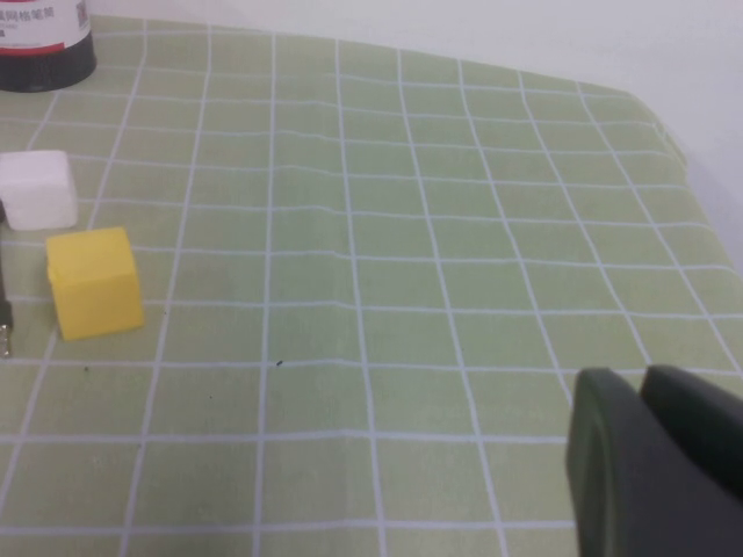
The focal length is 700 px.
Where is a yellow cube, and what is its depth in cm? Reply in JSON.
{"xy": [94, 282], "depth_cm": 31.2}
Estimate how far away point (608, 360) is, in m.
0.366
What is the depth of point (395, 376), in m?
0.337
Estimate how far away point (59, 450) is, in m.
0.284
